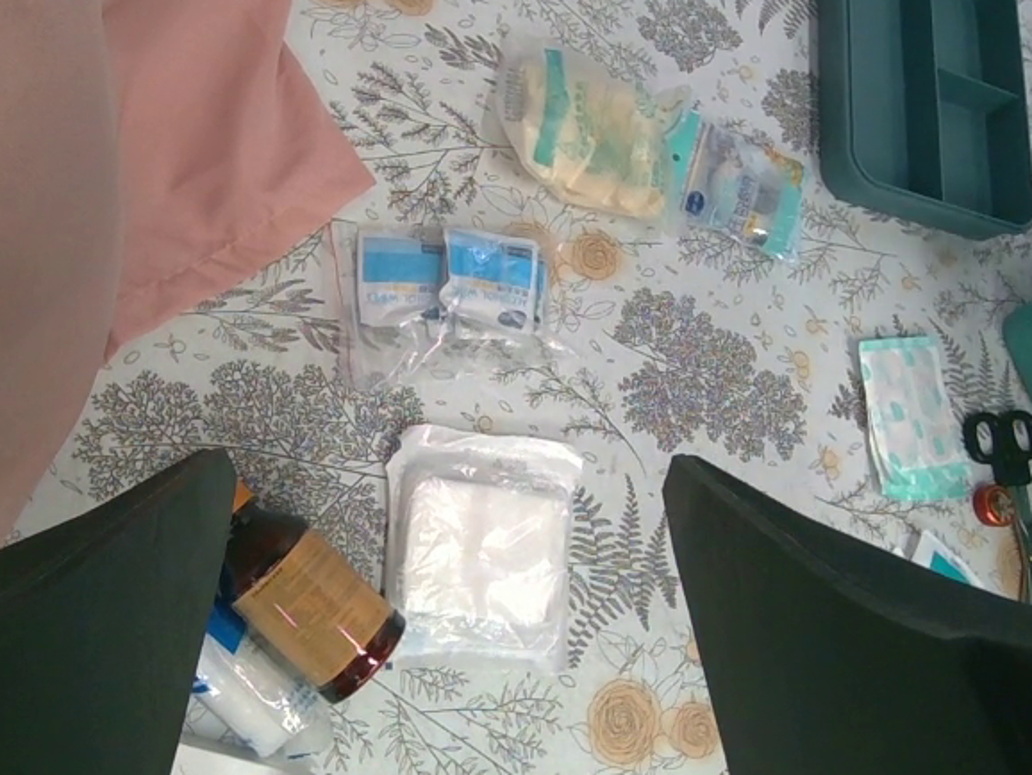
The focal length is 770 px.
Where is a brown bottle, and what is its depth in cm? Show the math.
Position in the image: (304, 599)
Edges: (257, 629), (334, 550)
Span in pixels = √((334 − 257)² + (629 − 550)²) = 110 px
Physical span ≈ 4.1 cm
Depth = focal length × physical span ÷ span in pixels = 770 × 4.1 ÷ 110 = 28.7 cm
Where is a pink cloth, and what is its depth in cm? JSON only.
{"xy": [125, 6], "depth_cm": 31.0}
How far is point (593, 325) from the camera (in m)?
0.410
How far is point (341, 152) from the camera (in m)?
0.375
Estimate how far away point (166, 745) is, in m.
0.116
